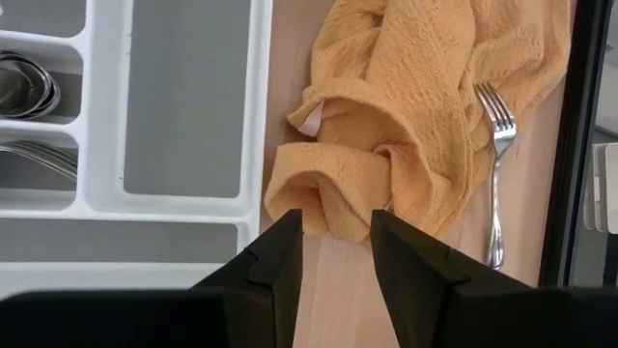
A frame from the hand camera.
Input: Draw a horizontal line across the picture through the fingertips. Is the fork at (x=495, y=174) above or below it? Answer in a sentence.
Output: The fork at (x=495, y=174) appears above the fingertips in the picture.
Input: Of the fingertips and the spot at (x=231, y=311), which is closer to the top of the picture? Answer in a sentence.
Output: The fingertips are closer to the top edge than the spot at (x=231, y=311).
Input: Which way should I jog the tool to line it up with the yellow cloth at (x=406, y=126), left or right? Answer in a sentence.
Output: Relative to my fingers, the yellow cloth at (x=406, y=126) is on my right.
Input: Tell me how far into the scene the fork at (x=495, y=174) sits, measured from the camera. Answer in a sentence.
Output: The fork at (x=495, y=174) has a depth from the camera of 12.6 inches.
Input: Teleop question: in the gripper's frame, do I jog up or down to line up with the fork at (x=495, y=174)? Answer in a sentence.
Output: In the gripper's own frame, the vertical direction toward the fork at (x=495, y=174) is down.
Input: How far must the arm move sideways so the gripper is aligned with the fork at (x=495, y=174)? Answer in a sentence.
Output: The off-center distance of the fork at (x=495, y=174) from the gripper centerline is 7.2 inches right.
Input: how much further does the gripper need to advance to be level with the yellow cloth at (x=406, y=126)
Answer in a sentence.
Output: Only counting the approach direction, the yellow cloth at (x=406, y=126) is forward of the fingertip plane by 4.5 inches.
